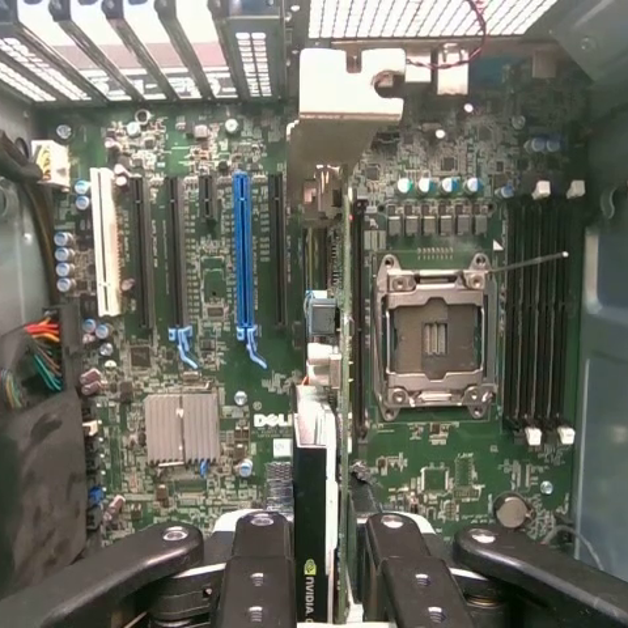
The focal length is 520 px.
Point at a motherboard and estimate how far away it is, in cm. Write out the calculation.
Pixel: (190, 339)
Edge pixels: (80, 304), (577, 297)
Apparent span = sqrt((577 - 80)**2 + (304 - 297)**2) = 497 px
True span ~ 30.5 cm
Depth = focal length * true span / apparent span = 520 * 30.5 / 497 = 31.9 cm
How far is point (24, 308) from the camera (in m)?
0.289
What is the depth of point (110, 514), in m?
0.326
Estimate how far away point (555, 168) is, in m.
0.306
